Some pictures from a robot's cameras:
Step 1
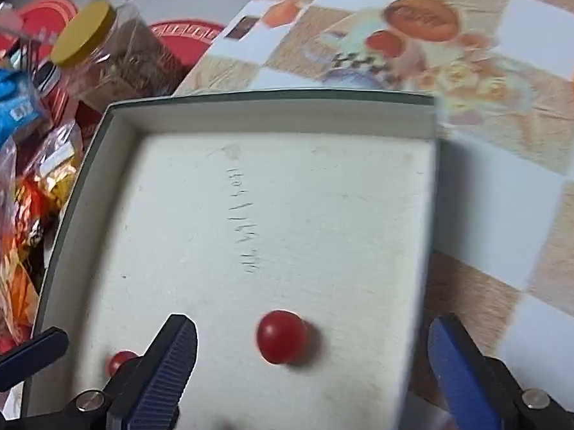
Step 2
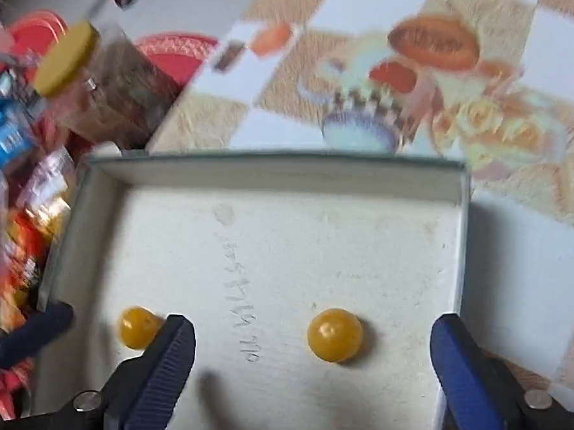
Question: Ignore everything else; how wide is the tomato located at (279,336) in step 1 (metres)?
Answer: 0.023 m

